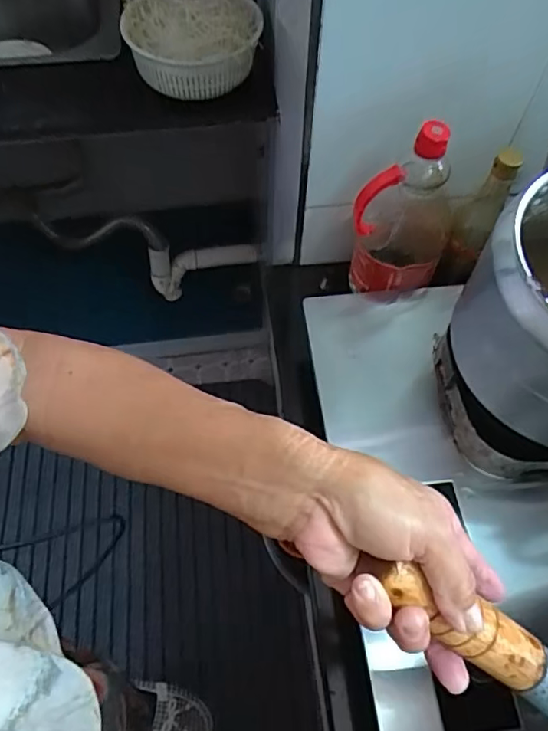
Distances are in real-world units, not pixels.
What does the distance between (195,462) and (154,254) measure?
1.199 m

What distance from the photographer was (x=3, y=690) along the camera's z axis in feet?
0.902

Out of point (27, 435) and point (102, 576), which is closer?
point (27, 435)

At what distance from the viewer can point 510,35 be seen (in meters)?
0.596

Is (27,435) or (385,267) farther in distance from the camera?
(385,267)

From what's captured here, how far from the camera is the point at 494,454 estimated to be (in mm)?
588

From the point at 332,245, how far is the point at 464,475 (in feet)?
1.336

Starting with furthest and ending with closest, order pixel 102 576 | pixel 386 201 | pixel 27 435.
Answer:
pixel 102 576
pixel 386 201
pixel 27 435

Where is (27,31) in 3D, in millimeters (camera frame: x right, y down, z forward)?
(-541, -735, 1208)

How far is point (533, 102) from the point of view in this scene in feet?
2.245

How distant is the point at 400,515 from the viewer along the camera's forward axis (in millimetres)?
270

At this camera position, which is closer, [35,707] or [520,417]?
[35,707]

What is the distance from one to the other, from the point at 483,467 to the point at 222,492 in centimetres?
40.3

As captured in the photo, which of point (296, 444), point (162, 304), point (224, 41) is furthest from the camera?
point (162, 304)

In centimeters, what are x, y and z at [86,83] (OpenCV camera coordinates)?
(-32.7, -49.1, 96.2)

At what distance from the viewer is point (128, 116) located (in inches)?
37.91

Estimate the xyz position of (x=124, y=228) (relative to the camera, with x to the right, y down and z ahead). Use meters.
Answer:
(-0.379, -0.346, 1.395)

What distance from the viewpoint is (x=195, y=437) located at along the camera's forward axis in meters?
0.312

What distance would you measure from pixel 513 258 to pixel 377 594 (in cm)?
37.3

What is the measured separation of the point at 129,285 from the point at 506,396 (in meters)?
1.216

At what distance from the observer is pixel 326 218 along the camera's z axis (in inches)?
31.84

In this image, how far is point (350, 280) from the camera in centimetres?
78.1

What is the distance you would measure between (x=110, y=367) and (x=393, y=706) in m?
0.584
